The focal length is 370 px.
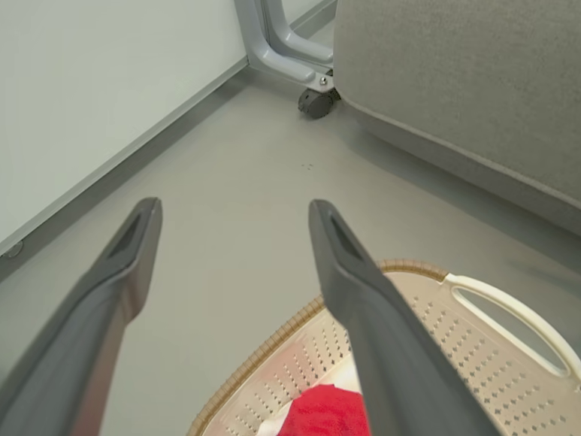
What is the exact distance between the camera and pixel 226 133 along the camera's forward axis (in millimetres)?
704

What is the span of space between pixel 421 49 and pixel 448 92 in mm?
56

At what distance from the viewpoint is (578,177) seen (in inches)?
15.88

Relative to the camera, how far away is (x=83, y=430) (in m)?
0.06

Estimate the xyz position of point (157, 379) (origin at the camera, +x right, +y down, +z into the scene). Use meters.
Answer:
(-0.169, 0.208, 0.463)

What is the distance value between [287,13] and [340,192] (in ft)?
1.41

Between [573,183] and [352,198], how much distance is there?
0.856 ft

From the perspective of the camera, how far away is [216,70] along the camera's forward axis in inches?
26.89

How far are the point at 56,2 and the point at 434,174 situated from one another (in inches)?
23.28

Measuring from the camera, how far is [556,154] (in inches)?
15.83

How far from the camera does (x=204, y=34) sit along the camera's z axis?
62.1 centimetres

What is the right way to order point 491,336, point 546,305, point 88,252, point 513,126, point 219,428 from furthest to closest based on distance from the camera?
point 88,252
point 546,305
point 513,126
point 491,336
point 219,428

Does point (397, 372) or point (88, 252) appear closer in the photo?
point (397, 372)

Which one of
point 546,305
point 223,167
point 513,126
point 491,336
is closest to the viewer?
point 491,336

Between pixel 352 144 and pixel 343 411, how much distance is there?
1.356 feet

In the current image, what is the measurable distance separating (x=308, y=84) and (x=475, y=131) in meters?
0.32

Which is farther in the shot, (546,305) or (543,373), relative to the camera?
(546,305)

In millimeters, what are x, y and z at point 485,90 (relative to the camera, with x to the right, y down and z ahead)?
(197, -131, 403)

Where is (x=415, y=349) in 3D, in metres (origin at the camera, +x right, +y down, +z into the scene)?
(0.021, 0.023, 0.070)

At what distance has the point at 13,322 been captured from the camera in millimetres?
514

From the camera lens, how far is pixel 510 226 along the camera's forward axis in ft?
1.79

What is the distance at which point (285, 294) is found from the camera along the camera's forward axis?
516 mm

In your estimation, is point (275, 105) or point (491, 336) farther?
point (275, 105)
